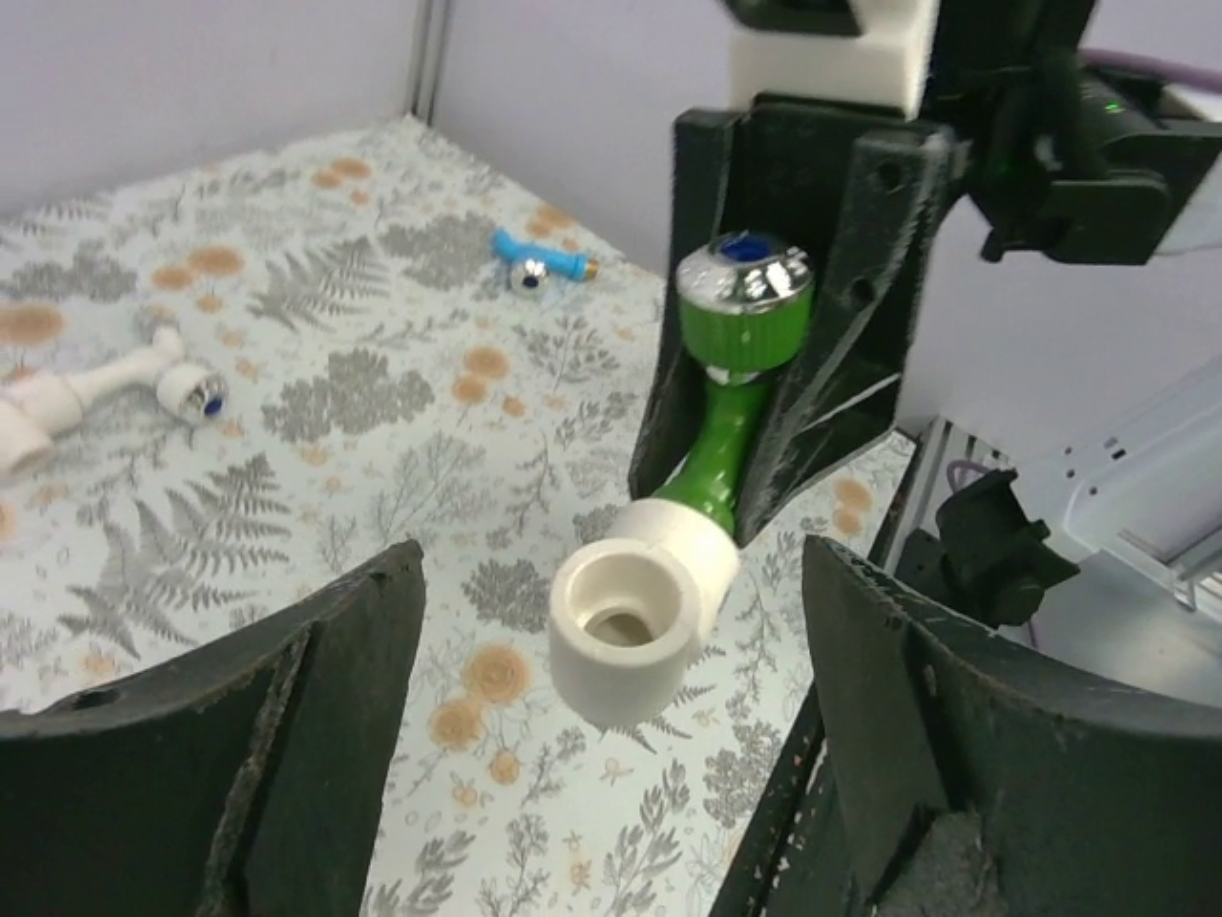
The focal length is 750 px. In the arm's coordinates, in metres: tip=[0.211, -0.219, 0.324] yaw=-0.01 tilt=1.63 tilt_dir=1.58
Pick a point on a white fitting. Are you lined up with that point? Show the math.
White fitting: at (638, 597)
Going straight down, the gripper lands at: (584, 615)
Gap right in the image ≈ 0.015 m
Gap up in the image ≈ 0.012 m
Image right, in the arm's axes = (cos(yaw), sin(yaw)) = (cos(-0.01), sin(-0.01)) = (1.000, -0.010)
Image up, in the arm's axes = (-sin(yaw), cos(yaw)) = (0.010, 1.000)
Move = gap right × image right + gap up × image up = 0.015 × (1.000, -0.010) + 0.012 × (0.010, 1.000) = (0.015, 0.012) m
New position = tip + move = (0.211, -0.219) + (0.015, 0.012) = (0.226, -0.207) m
Distance to move = √(0.015² + 0.012²) = 0.019 m
Lined up (within 0.02 m)? 0.019 < 0.02, so yes
